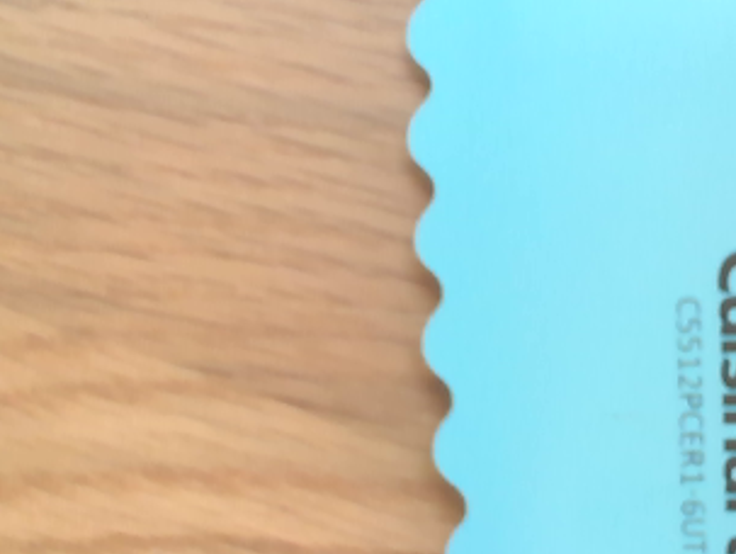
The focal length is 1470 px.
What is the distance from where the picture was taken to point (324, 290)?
15.5cm

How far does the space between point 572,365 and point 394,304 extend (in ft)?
0.066

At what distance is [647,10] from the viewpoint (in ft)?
0.492

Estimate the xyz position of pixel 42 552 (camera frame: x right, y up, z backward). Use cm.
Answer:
(-3.4, -2.9, -15.4)

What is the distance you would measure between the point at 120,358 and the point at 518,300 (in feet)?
0.138

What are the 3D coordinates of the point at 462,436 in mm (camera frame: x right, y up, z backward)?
(10, -16, -150)

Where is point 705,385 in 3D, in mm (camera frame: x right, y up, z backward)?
(34, -11, -146)

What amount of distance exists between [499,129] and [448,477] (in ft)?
0.118

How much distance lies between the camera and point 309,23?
15.7cm

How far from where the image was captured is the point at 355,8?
0.514ft

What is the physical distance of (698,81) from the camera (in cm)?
14.9

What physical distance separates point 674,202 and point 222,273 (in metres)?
0.047

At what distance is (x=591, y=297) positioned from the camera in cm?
14.8

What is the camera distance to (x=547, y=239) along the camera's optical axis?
0.149 metres

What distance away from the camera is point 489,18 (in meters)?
0.153

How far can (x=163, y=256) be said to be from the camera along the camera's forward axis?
15.5 centimetres
